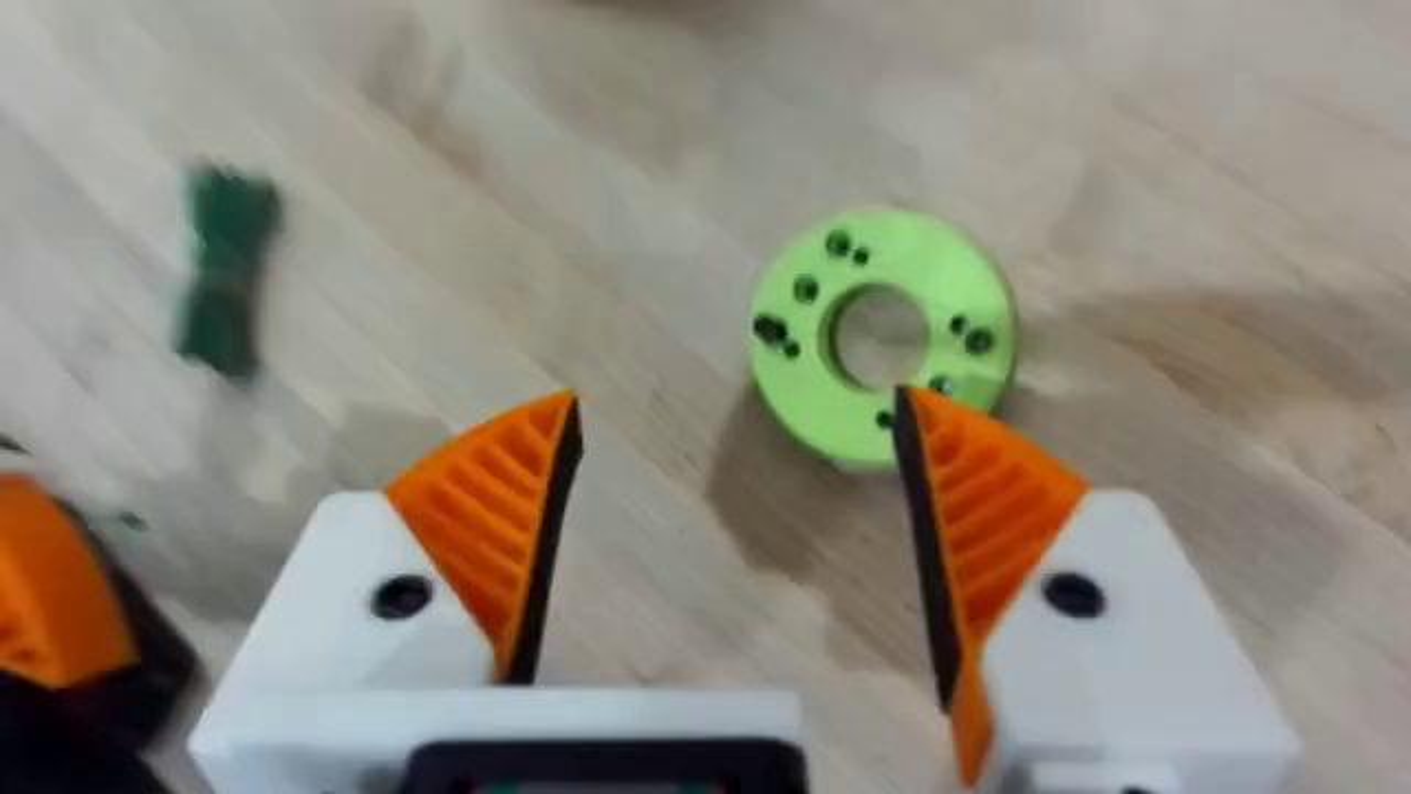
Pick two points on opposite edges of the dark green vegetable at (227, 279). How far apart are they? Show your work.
Physical span ≈ 9.7 cm
Opposite edges: (220, 372), (237, 170)
Apparent span = √((237 − 220)² + (372 − 170)²) = 203 px
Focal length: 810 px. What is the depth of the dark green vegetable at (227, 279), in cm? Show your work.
Depth = focal length × physical span / apparent span = 810 × 9.7 / 203 = 38.7 cm
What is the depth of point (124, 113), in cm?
43.7
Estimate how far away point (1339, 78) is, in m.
0.249
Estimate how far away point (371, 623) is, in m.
0.124
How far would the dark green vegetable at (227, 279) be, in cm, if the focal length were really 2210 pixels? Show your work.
Depth = focal length × physical span / apparent span = 2210 × 9.7 / 203 = 105.6 cm
